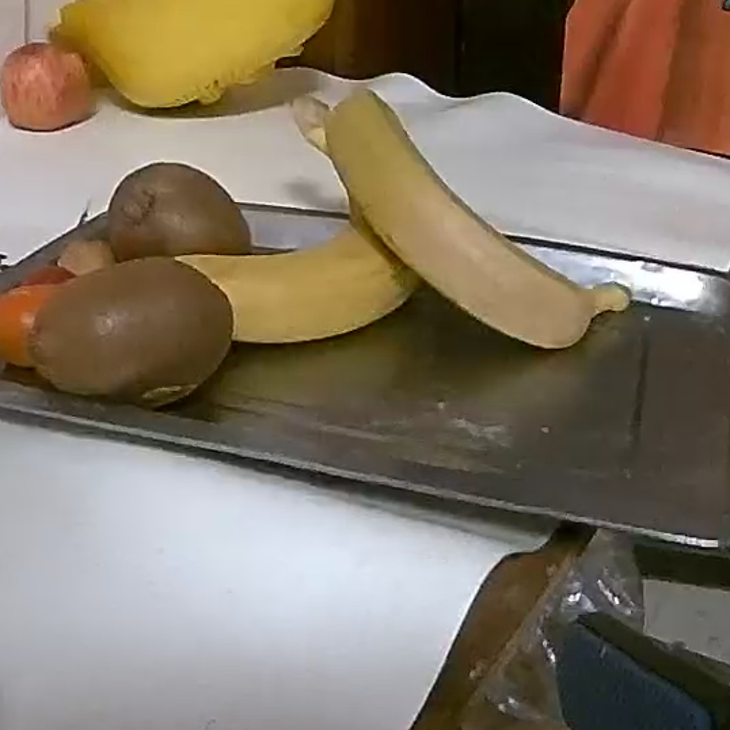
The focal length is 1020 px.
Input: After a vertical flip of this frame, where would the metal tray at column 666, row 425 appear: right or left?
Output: Right.
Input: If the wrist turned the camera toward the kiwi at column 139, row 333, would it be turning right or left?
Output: Left.
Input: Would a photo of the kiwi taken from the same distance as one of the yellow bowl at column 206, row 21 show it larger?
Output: No.
